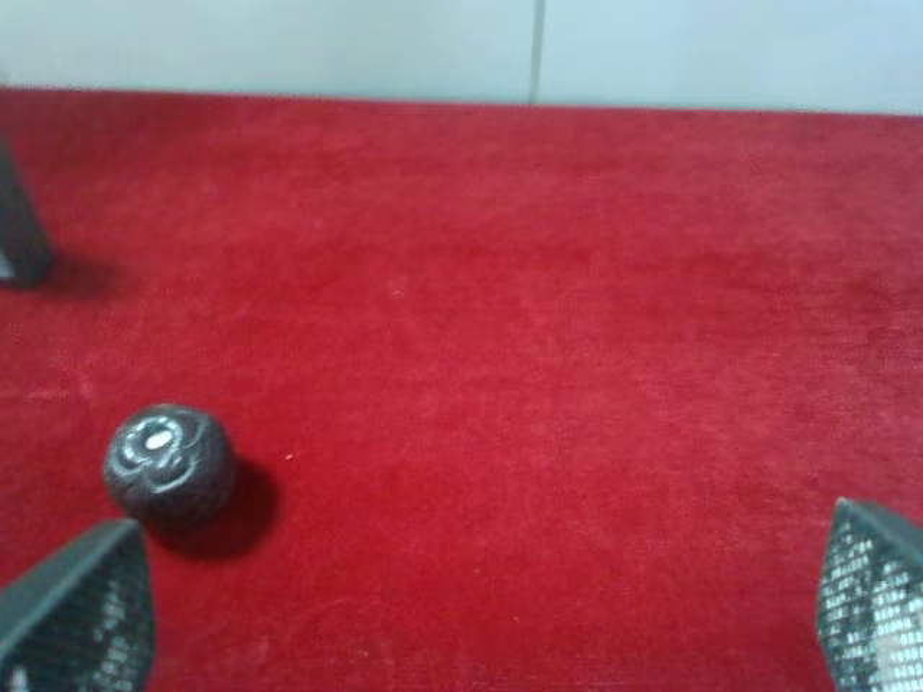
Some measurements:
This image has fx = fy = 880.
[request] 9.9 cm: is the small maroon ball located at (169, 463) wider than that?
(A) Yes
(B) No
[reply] B
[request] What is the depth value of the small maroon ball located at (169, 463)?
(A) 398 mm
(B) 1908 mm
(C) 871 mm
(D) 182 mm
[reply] A
